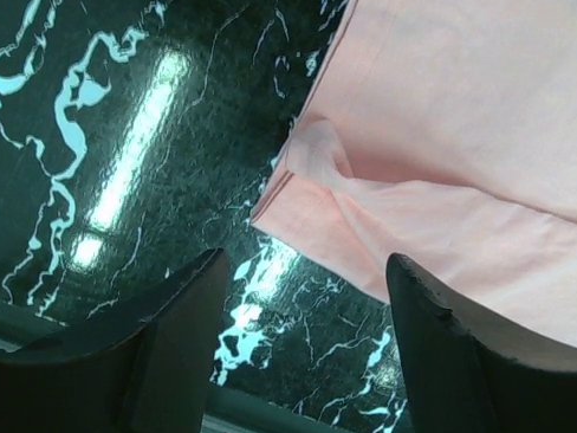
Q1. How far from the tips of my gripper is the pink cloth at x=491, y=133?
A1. It's 19.5 centimeters.

